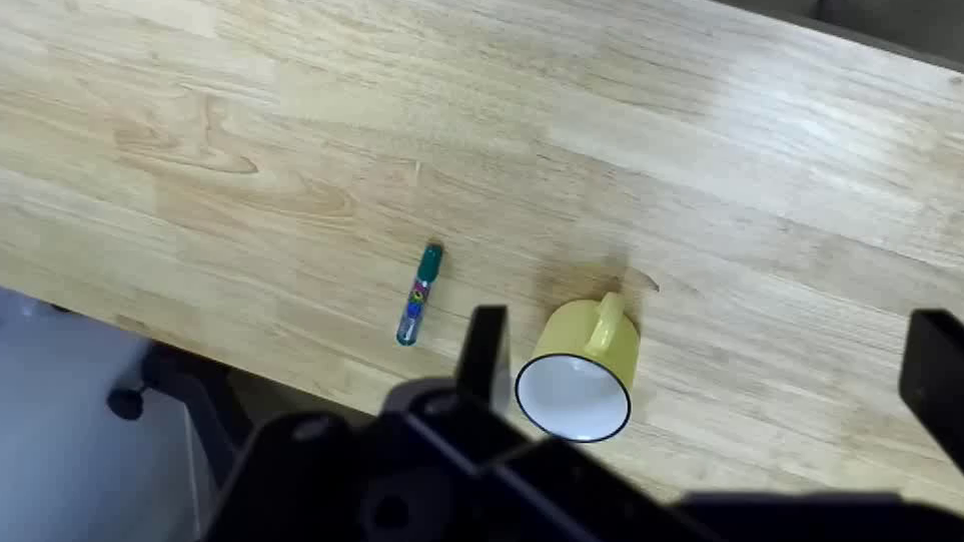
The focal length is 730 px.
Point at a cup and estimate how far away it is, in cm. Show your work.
Position in the image: (575, 379)
Opposite edges: (531, 359), (634, 372)
Size in pixels = √((634 − 531)² + (372 − 359)²) = 104 px
Real size ≈ 8.4 cm
Depth = focal length × real size / size in pixels = 730 × 8.4 / 104 = 59.0 cm
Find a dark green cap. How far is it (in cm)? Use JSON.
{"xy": [428, 268], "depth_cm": 65.1}
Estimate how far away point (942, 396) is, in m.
0.144
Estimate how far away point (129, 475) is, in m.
1.720
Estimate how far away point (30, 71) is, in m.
0.662
